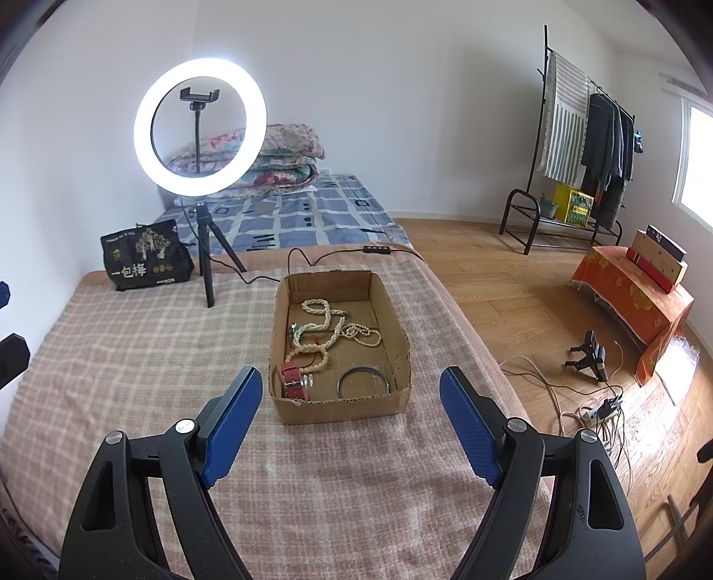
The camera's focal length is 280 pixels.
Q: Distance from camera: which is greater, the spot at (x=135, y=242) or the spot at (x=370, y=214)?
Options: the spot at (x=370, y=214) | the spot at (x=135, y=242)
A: the spot at (x=370, y=214)
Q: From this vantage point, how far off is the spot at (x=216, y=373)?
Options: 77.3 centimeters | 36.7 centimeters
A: 36.7 centimeters
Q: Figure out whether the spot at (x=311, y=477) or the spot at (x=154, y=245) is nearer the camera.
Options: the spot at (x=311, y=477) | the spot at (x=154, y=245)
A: the spot at (x=311, y=477)
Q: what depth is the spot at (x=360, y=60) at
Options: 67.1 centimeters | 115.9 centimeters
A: 115.9 centimeters
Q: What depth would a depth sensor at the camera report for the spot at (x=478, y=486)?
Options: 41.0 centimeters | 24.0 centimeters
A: 24.0 centimeters
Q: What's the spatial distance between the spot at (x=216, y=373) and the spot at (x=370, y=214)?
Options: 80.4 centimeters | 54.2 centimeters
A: 80.4 centimeters
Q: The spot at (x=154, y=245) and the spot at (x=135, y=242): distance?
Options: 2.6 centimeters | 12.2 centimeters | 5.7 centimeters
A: 5.7 centimeters
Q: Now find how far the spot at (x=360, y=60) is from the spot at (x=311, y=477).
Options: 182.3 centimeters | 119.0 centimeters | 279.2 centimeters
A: 182.3 centimeters
